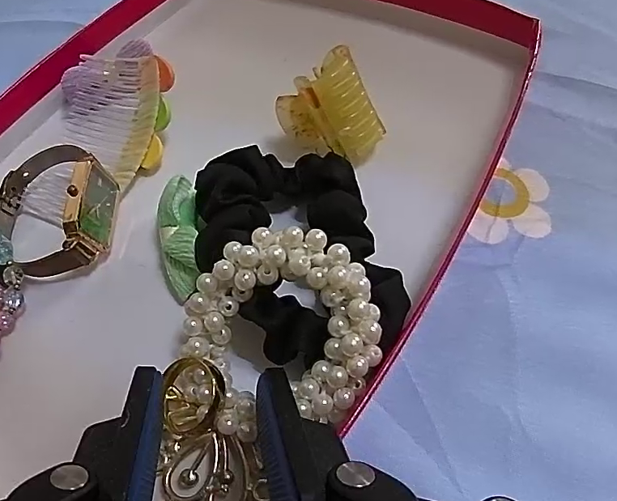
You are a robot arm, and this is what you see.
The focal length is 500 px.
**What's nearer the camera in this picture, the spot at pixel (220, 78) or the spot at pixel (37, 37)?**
The spot at pixel (220, 78).

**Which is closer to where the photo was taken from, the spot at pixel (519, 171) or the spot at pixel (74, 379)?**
The spot at pixel (74, 379).

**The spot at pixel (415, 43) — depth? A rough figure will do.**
9 inches.

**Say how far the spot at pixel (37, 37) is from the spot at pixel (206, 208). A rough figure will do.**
9 inches.

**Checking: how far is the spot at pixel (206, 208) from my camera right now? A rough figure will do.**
6 inches.

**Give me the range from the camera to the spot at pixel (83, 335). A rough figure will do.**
6 inches.

